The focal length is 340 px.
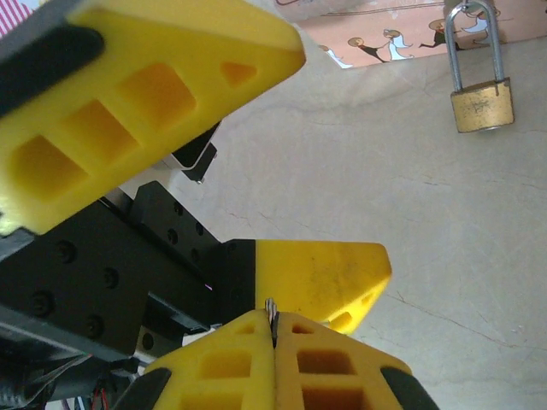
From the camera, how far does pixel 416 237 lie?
22.3 centimetres

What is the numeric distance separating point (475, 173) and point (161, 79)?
20.8 centimetres

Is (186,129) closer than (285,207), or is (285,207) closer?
(186,129)

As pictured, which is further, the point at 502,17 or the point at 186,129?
the point at 502,17

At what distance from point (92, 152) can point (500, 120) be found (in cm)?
21.7

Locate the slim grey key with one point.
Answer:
(271, 308)

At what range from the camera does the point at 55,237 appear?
9.0 centimetres

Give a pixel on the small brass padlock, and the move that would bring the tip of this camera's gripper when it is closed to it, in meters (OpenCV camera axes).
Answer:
(483, 104), offset (0.123, -0.094, 0.101)

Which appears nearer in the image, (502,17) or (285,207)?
(502,17)

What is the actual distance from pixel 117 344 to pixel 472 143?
0.223m

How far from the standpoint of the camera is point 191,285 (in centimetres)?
14.2

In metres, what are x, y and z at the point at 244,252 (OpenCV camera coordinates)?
(-0.012, 0.022, 0.160)

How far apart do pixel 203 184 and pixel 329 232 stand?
184 mm

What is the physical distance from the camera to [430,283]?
21.1 centimetres

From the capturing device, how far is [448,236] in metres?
0.210

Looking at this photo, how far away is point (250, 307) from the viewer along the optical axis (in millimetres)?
142

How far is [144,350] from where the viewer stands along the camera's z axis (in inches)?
4.62

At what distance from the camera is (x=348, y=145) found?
0.274 meters

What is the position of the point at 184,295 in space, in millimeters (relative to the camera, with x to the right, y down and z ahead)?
(-34, 36, 135)
